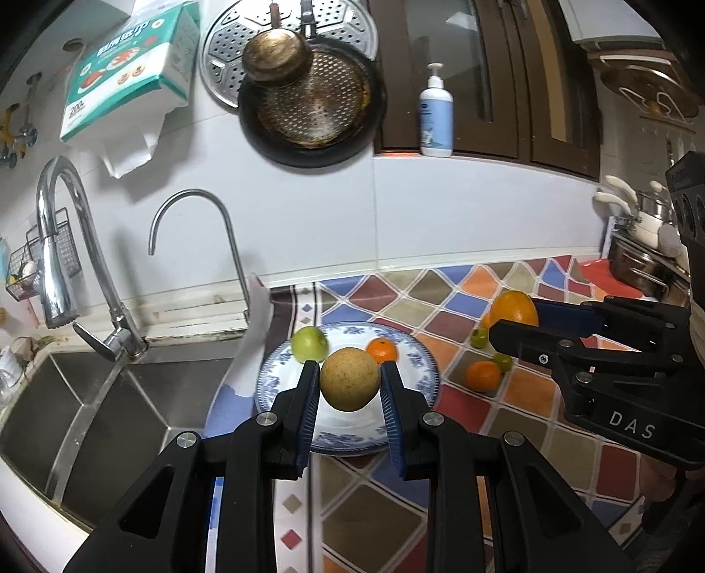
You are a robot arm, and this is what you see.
Give the pixel coordinates of a green apple.
(309, 344)
Find a wall and give the pixel.
(308, 213)
How far is the surface at (559, 429) to the surface at (467, 310)? Measure in m. Tell me briefly.
Best guess: 0.263 m.
The surface at (294, 329) nearer to the lens than the small tangerine seen at (381, 349)? Yes or no?
no
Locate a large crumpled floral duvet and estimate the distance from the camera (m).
I can't spot any large crumpled floral duvet.
